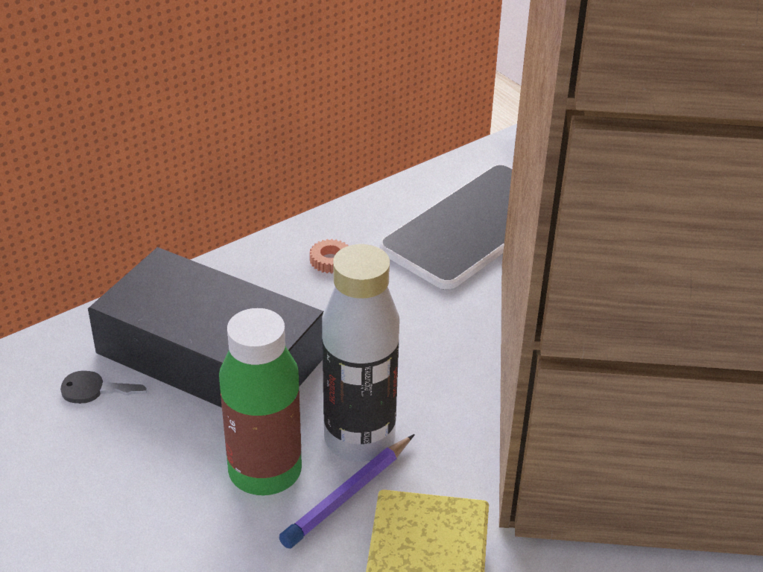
(1) How far is the box at (190, 322) beyond the point at (665, 514) as seen from the camera (centimeters)? Tell me briefly.
Solution: by 10 centimetres
(2) Which of the bottle at (260, 404) and the phone at (455, 232) is at the greater distance from the camera? Tell me briefly.
Solution: The phone is the more distant one.
(3) Which has the lower depth value, the point at (629, 488) or the point at (419, 359)? Tell me briefly.
Solution: I'd say the point at (629, 488).
(4) Let me know the depth of the point at (589, 112). Measure in centimeters. Tell me briefly.
Solution: Roughly 74 centimetres from the viewpoint.
(5) depth of the point at (591, 221)
Measure in centimeters. Tell me briefly.
Solution: About 52 centimetres from the camera.
(6) how far the bottle at (260, 404) from the phone at (455, 232)
Measure in centimeters. Tell me briefly.
Solution: Best guess: 27 centimetres.
(7) Can you tell how far the point at (194, 351) is from the camera (centimeters)? Tell me briefly.
Solution: The camera is 72 centimetres from the point at (194, 351).
